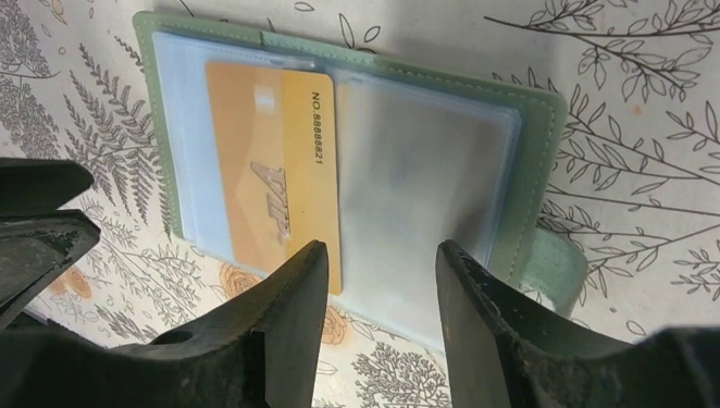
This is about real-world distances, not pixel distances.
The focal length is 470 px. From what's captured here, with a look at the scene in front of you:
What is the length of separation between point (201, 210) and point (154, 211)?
0.170 feet

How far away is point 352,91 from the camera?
14.7 cm

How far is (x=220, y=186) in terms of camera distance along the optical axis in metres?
0.194

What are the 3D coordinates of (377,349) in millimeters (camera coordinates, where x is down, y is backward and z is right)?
(62, -202, 8)

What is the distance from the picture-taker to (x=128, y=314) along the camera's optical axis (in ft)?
1.029

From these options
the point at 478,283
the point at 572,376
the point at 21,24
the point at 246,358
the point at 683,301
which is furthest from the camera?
the point at 21,24

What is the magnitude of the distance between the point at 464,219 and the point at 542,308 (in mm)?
59

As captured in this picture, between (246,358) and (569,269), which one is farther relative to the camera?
(569,269)

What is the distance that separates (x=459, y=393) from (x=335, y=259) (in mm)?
83

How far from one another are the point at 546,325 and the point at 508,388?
2.1 centimetres

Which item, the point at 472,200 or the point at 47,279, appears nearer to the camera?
the point at 472,200

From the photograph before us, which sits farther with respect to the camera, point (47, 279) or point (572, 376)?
point (47, 279)

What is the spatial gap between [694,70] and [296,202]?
128 millimetres

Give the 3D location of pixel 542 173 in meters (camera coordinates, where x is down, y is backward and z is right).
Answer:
(-0.009, -0.132, 0.052)

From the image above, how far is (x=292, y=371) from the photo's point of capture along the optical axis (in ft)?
0.309

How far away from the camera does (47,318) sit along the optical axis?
39.6cm

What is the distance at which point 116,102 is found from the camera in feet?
0.737

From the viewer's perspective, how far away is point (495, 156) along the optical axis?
13.3cm

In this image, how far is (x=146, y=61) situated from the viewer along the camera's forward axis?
194mm

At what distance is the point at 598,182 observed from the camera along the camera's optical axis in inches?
4.96

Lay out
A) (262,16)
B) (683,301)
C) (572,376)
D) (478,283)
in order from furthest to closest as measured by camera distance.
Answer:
(262,16) → (683,301) → (478,283) → (572,376)

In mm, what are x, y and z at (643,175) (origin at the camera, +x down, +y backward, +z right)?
(-7, -119, 75)

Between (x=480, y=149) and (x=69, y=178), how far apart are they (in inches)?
6.40
